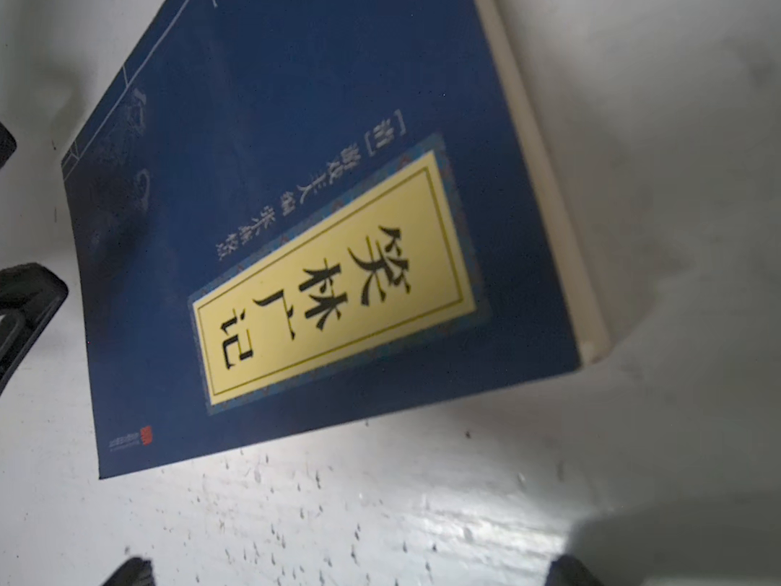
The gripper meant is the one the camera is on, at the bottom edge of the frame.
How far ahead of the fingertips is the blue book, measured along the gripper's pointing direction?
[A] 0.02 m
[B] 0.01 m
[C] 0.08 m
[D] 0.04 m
D
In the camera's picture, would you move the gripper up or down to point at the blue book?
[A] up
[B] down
A
